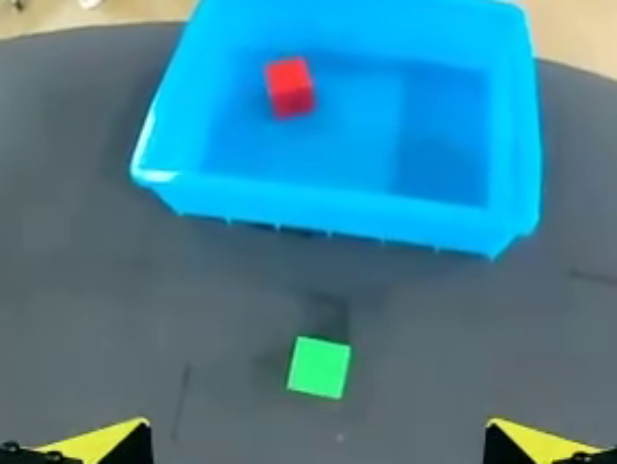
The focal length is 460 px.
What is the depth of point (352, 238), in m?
0.29
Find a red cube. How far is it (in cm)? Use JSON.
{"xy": [288, 78], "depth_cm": 29.3}
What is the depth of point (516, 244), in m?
0.29
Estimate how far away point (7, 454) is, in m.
0.06
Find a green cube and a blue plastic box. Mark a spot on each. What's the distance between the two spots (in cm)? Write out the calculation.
Green cube: pixel (318, 361), depth: about 24.8 cm
Blue plastic box: pixel (417, 145), depth: about 30.7 cm
Gap across the image: about 15.2 cm
Depth gap = 30.7 - 24.8 = 5.9 cm
Total distance = sqrt(gap across the image^2 + depth gap^2) = sqrt(15.2^2 + 5.9^2) = 16.3 cm
